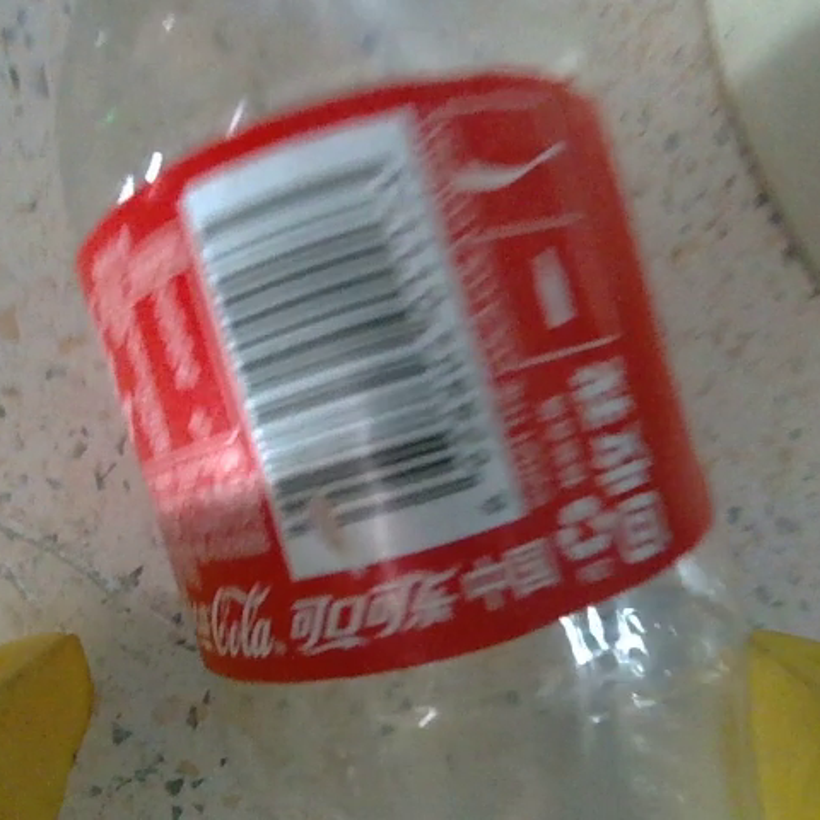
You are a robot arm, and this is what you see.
the red label grip opening: 0.051 meters
spatial distance the NFC-labelled bottle at (363, 277) to the red label at (374, 316): 0.003 meters
